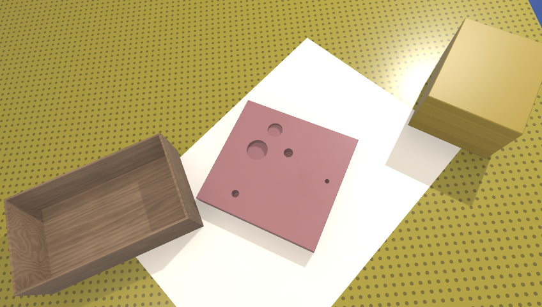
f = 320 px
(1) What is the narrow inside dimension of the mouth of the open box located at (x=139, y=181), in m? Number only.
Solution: 0.10
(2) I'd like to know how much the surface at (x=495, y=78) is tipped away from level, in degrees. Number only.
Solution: 0
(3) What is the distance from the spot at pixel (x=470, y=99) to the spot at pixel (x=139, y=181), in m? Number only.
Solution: 0.40
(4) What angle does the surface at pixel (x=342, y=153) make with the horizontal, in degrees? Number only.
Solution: 0
